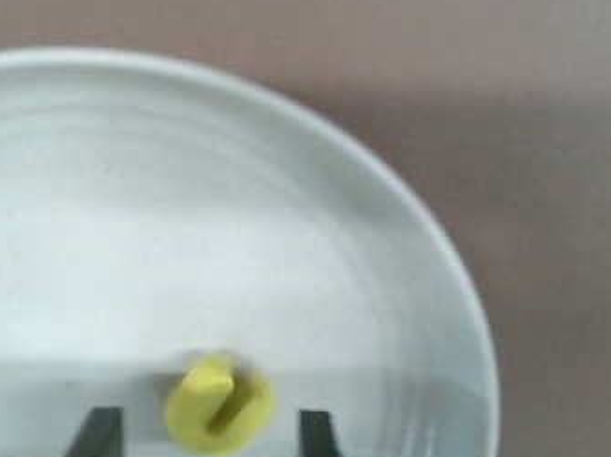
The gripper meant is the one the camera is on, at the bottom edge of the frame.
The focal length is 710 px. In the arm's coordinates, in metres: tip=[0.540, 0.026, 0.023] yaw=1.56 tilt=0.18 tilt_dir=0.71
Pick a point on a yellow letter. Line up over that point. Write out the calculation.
Yellow letter: pixel (217, 406)
Going straight down, the gripper lands at: (209, 414)
Offset right in the image ≈ 0.002 m
Offset up in the image ≈ 0.000 m
Image right, in the arm's axes = (cos(yaw), sin(yaw)) = (cos(1.56), sin(1.56)) = (0.011, 1.000)
Image up, in the arm's axes = (-sin(yaw), cos(yaw)) = (-1.000, 0.011)
Move = offset right * image right + offset up * image up = 0.002 * (0.011, 1.000) + 0.000 * (-1.000, 0.011) = (0.000, 0.002) m
Target = tip + move = (0.540, 0.026) + (0.000, 0.002) = (0.540, 0.028) m
Length of the move = sqrt(0.000^2 + 0.002^2) = 0.002 m
Lined up already (within 0.02 m)? 0.002 < 0.02, so yes
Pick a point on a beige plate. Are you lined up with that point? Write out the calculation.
Beige plate: pixel (438, 284)
Going straight down, the gripper lands at: (209, 414)
Offset right in the image ≈ 0.056 m
Offset up in the image ≈ 0.035 m
Image right, in the arm's axes = (cos(yaw), sin(yaw)) = (cos(1.56), sin(1.56)) = (0.011, 1.000)
Image up, in the arm's axes = (-sin(yaw), cos(yaw)) = (-1.000, 0.011)
Move = offset right * image right + offset up * image up = 0.056 * (0.011, 1.000) + 0.035 * (-1.000, 0.011) = (-0.034, 0.056) m
Target = tip + move = (0.540, 0.026) + (-0.034, 0.056) = (0.506, 0.082) m
Length of the move = sqrt((-0.034)^2 + 0.056^2) = 0.066 m
Lined up (within 0.02 m)? 0.066 >= 0.02, so no
